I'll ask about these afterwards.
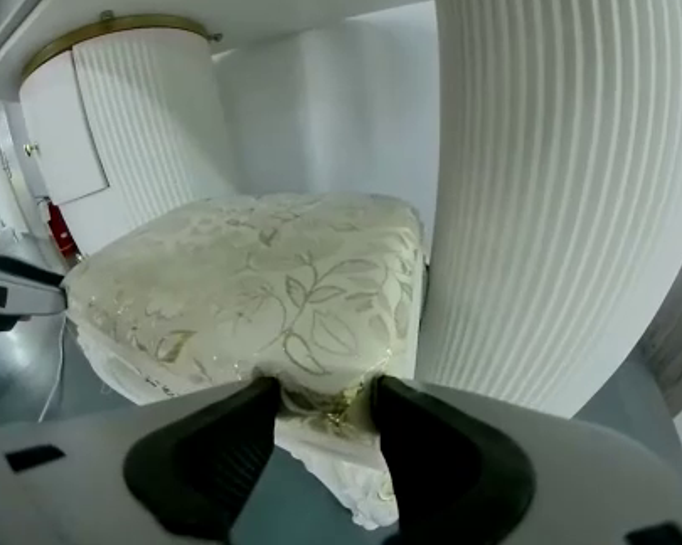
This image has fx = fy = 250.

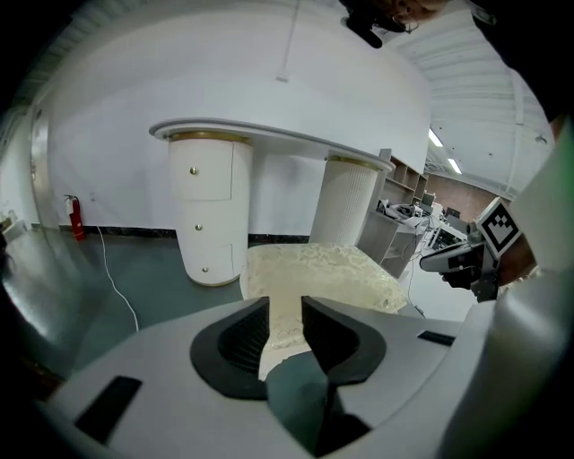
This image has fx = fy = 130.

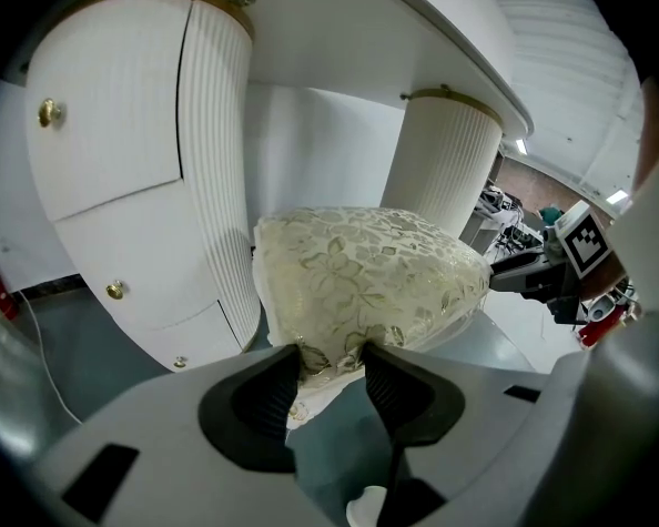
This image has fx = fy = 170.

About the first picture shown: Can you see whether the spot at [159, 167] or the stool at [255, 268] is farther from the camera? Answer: The spot at [159, 167].
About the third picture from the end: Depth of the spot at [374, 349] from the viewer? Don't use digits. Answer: Eleven centimetres.
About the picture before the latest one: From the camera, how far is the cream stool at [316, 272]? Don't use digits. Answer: Twenty-six centimetres.
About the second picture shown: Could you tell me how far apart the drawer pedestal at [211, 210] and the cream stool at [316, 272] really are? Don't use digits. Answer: Forty-four centimetres.
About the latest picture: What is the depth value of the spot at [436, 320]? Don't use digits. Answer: Eleven centimetres.
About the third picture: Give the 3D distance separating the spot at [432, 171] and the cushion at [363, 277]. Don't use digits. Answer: Thirty-nine centimetres.
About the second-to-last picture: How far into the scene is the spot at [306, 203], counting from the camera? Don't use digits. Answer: One hundred eight centimetres.
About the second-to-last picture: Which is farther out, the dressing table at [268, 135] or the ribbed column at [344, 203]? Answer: The ribbed column.
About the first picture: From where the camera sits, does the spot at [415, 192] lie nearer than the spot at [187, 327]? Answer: No.
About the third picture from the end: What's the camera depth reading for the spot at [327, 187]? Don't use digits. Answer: Sixty-nine centimetres.
